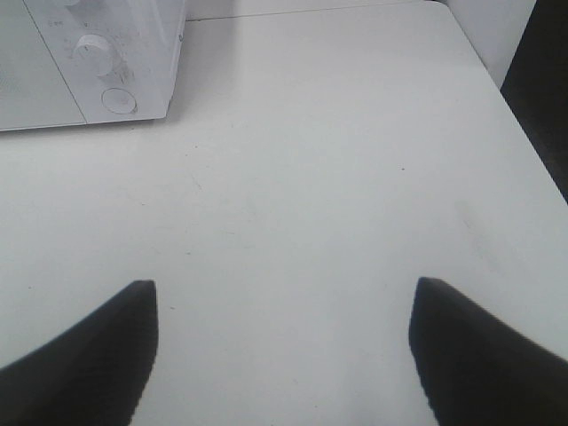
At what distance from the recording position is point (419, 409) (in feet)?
1.065

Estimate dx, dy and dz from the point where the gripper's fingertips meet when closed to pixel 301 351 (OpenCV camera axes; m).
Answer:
(0.014, 0.093, 0.235)

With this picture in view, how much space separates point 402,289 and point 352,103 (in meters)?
0.254

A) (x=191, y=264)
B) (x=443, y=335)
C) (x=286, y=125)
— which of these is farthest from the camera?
(x=286, y=125)

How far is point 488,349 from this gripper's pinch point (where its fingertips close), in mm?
53

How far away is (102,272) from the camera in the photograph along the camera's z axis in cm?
41.2

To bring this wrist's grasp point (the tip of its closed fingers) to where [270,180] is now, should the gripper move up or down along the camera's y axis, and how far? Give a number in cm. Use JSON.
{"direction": "up", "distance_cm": 4.8}

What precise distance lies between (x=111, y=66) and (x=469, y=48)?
459 mm

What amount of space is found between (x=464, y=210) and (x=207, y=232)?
0.252 meters

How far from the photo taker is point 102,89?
0.482 metres

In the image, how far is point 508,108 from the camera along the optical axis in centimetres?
52.5

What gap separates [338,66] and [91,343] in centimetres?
56.1

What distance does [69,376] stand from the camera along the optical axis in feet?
0.241

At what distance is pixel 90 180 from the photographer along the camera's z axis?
48.7 cm

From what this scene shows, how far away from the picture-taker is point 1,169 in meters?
0.506

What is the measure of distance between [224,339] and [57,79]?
323 mm

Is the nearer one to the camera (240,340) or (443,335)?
(443,335)

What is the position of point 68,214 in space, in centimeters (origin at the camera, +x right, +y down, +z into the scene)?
(-22.0, 1.9, 45.8)

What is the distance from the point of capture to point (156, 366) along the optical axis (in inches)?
13.99

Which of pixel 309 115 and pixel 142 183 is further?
pixel 309 115

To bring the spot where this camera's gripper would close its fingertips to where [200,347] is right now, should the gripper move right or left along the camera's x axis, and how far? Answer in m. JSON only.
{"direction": "left", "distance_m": 0.068}

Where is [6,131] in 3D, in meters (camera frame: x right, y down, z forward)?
(-0.337, -0.078, 0.545)

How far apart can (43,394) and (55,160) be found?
50.1 cm

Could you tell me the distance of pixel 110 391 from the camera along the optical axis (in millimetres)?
90

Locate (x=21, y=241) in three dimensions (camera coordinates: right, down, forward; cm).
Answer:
(-25.7, 4.5, 44.0)

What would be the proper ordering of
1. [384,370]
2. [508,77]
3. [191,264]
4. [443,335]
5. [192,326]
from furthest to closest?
[508,77] > [191,264] > [192,326] > [384,370] > [443,335]

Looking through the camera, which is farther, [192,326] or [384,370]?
[192,326]
